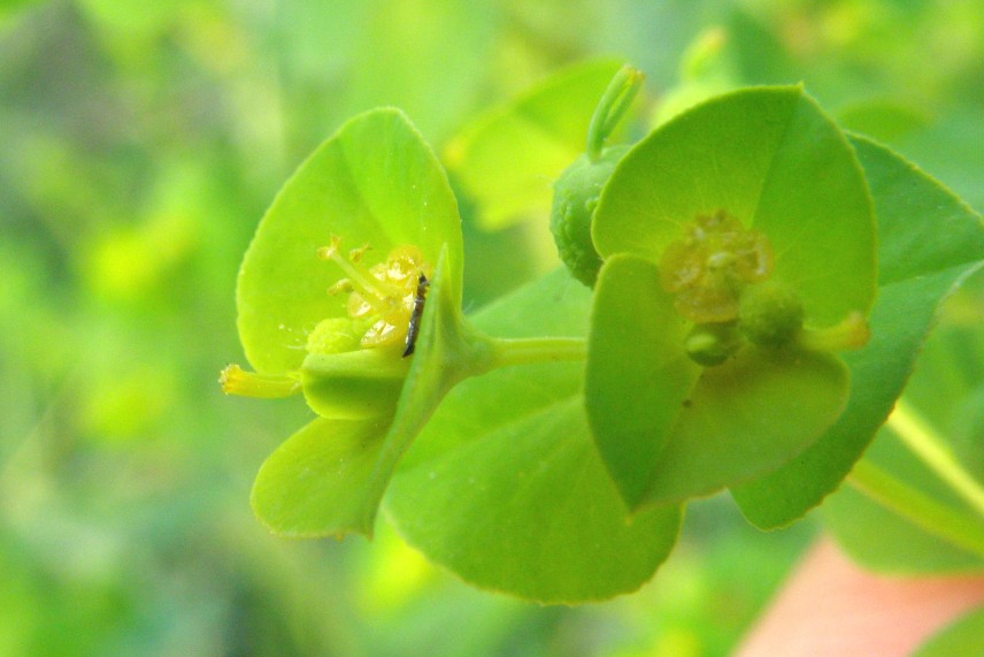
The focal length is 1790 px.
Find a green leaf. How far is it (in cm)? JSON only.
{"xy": [645, 320], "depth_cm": 4.6}
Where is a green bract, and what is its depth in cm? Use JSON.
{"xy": [337, 360], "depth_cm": 4.6}
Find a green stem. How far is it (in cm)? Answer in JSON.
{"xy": [951, 522], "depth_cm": 5.7}
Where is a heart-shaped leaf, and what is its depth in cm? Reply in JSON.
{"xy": [896, 323], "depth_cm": 4.7}
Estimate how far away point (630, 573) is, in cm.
4.9
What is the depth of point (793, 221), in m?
0.047
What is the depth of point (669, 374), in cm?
4.6
